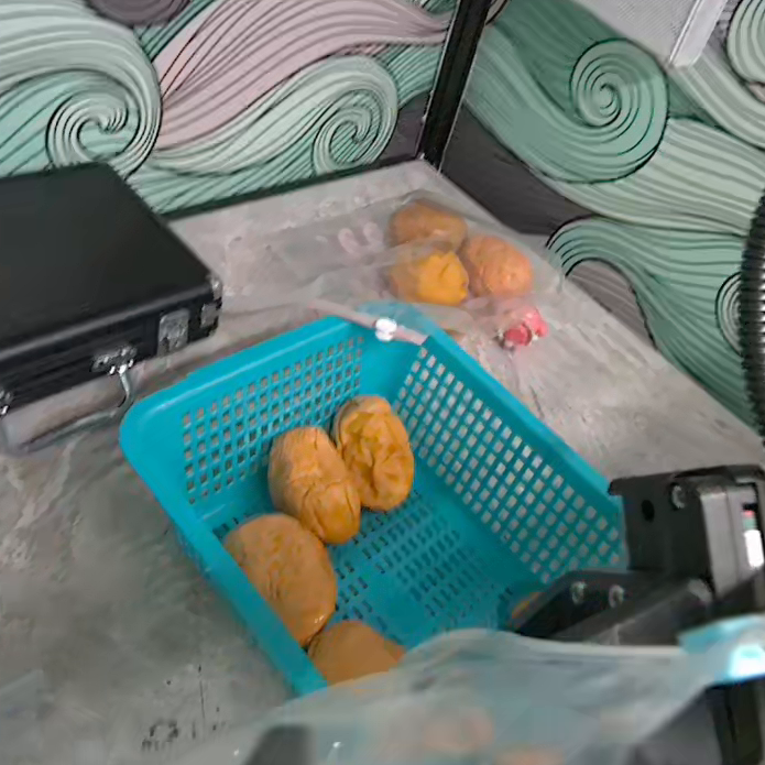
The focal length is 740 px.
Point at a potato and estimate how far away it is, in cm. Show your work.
Location: (308, 472)
Endpoints: (283, 435), (342, 541)
Size in the image = √((342 − 283)² + (541 − 435)²) = 121 px
True size ≈ 8.5 cm
Depth = focal length × true size / size in the image = 740 × 8.5 / 121 = 52.0 cm
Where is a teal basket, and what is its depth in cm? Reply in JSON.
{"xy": [506, 518], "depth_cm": 58.6}
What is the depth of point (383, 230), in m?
0.86
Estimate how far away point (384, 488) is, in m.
0.57
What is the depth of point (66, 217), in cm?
63.5
